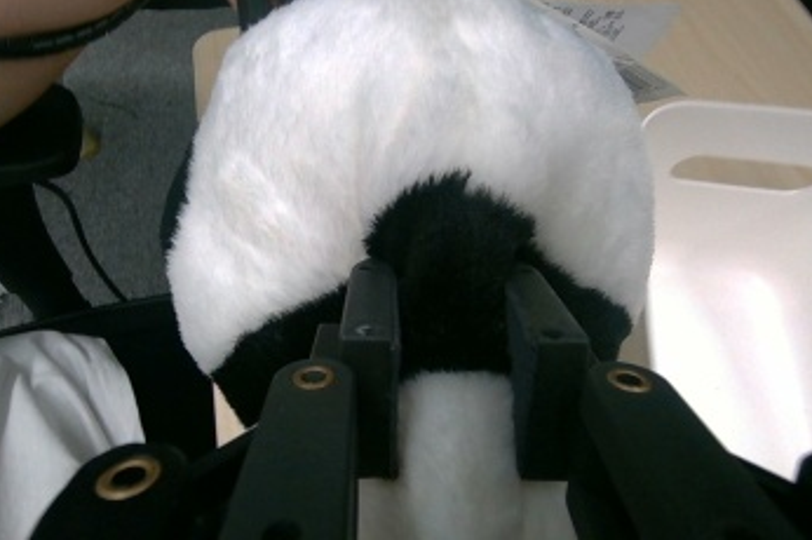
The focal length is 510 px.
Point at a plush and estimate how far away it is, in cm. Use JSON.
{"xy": [418, 142], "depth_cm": 8.5}
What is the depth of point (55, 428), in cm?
37.5
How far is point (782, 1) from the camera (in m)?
0.519
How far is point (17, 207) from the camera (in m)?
0.431
